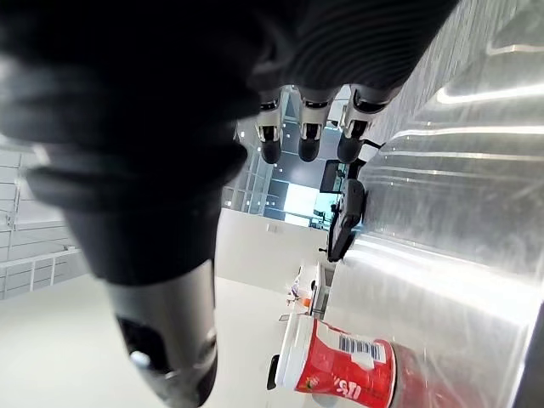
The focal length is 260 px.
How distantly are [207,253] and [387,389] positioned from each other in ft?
0.655

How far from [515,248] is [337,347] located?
0.447 feet

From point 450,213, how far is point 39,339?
8.470ft

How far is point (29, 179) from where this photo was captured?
50 millimetres

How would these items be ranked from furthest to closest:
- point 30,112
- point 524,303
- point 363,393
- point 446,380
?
point 363,393 > point 446,380 > point 524,303 > point 30,112

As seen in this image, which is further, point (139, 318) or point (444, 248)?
point (444, 248)

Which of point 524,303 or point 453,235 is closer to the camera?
point 524,303

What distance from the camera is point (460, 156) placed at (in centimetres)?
18.2

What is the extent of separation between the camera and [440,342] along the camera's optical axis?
6.25 inches

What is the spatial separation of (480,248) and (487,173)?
44mm

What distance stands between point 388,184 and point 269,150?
223 mm

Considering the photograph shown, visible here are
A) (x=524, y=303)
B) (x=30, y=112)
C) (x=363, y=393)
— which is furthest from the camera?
(x=363, y=393)

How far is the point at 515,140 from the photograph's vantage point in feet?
0.438

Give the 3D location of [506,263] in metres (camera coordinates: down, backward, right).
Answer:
(0.024, -0.122, 0.115)

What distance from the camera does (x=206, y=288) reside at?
0.067 meters

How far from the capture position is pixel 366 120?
5.43 inches

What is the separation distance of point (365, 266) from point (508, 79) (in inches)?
10.43

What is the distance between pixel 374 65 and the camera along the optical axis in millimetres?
78

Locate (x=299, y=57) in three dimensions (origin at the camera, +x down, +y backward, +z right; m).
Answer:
(-0.043, -0.072, 0.010)

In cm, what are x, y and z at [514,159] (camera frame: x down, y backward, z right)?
(-2.7, -13.0, 12.8)

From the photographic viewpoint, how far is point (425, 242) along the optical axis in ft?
0.667

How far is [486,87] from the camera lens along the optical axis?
169 mm

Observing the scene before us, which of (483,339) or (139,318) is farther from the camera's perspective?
(483,339)
